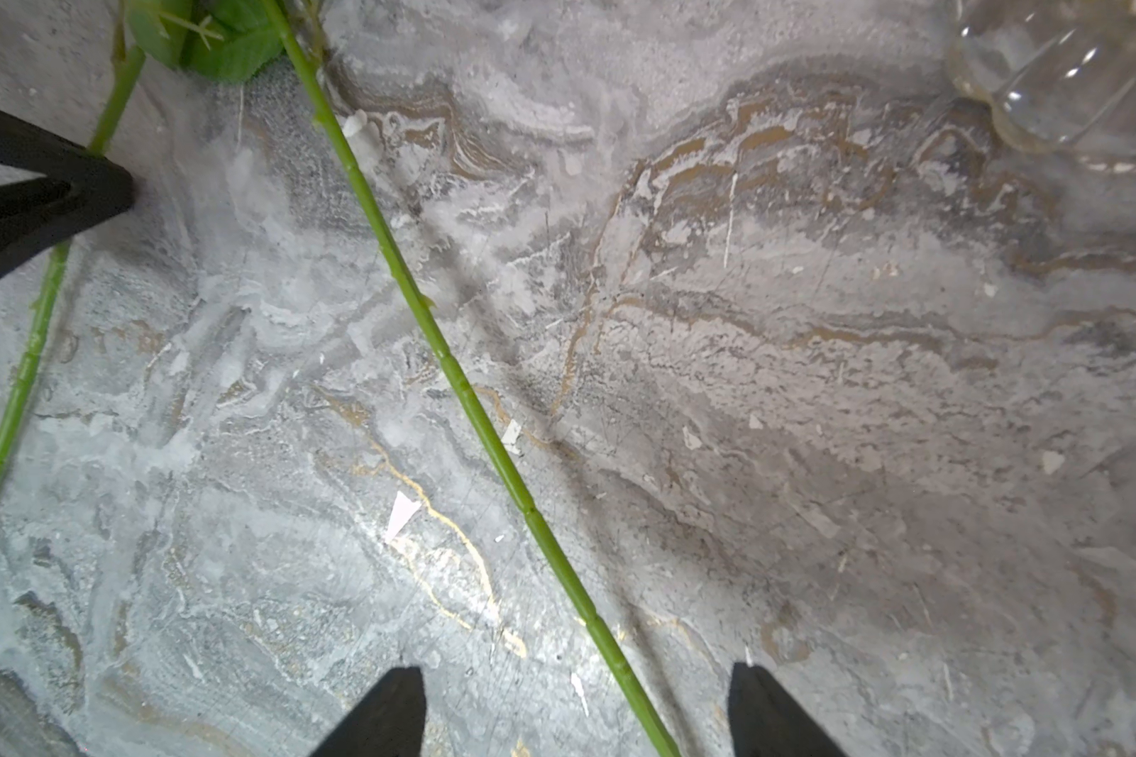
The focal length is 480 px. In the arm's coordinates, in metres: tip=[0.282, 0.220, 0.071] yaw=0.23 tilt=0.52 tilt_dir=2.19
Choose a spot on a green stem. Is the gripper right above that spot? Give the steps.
Green stem: pixel (51, 288)
Where the gripper would land: (622, 589)
Gap right in the picture ≈ -0.240 m
Gap up in the picture ≈ 0.101 m
Picture right, in the arm's axes = (cos(yaw), sin(yaw)) = (cos(0.23), sin(0.23)) = (0.974, 0.228)
Picture up, in the arm's axes = (-sin(yaw), cos(yaw)) = (-0.228, 0.974)
Move = gap right × picture right + gap up × picture up = -0.240 × (0.974, 0.228) + 0.101 × (-0.228, 0.974) = (-0.257, 0.044) m
New position = tip + move = (0.282, 0.220) + (-0.257, 0.044) = (0.025, 0.264) m
Distance to move = √((-0.257)² + 0.044²) = 0.261 m
Lined up (within 0.02 m)? 0.261 ≥ 0.02, so no
